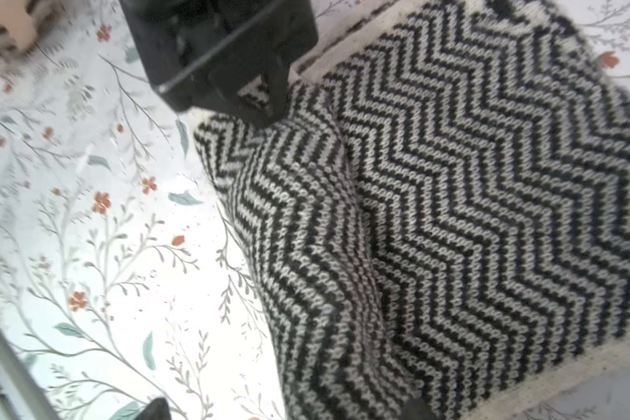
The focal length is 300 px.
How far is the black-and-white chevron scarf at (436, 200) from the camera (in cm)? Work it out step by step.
Real size ~ 21.9 cm
Edges: (355, 54), (533, 375)
Size in the image = sqrt((533 - 355)**2 + (375 - 54)**2) = 367 px
Depth = focal length * real size / size in the image = 300 * 21.9 / 367 = 17.9 cm
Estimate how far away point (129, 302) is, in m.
0.23
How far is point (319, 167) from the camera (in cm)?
16.9
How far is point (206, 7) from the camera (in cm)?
12.3
